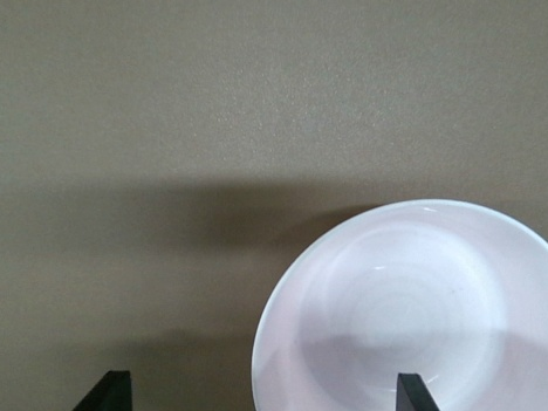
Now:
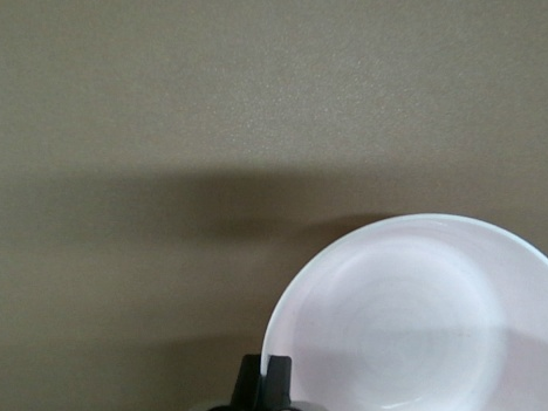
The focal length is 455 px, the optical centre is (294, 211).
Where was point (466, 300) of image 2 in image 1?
[462, 335]
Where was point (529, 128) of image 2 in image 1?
[521, 174]
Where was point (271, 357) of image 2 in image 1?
on the gripper
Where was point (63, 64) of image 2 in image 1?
[87, 112]
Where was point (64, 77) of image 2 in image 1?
[88, 124]
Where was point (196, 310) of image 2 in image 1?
[206, 342]
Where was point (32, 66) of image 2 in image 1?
[58, 113]
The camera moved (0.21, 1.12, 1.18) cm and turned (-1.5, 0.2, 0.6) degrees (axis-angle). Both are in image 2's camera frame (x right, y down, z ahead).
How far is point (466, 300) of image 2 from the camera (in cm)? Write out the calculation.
Match in image 1: (462, 335)
Lens distortion: small
Corrected for the turn = (462, 335) rotated by (1.5, -0.2, -0.6) degrees = (460, 320)
Shift in y = 320 - 300 = 20 px
Pixels from centre = 320 - 211 = 109 px
Depth = (focal length × move down - pixels from centre × move ahead) / shift = (455 × 1.12 - 109 × 1.18) / 20 = (509.6 - 128.62) / 20 = 380.98 / 20 = 19.0 cm
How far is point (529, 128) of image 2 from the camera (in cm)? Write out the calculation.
Match in image 1: (521, 174)
Lens distortion: small
Corrected for the turn = (521, 174) rotated by (1.5, -0.2, -0.6) degrees = (519, 160)
Shift in y = 160 - 128 = 32 px
Pixels from centre = 160 - 211 = -51 px
Depth = (focal length × move down - pixels from centre × move ahead) / shift = (455 × 1.12 - (-51) × 1.18) / 32 = (509.6 - (-60.18)) / 32 = 569.78 / 32 = 17.8 cm
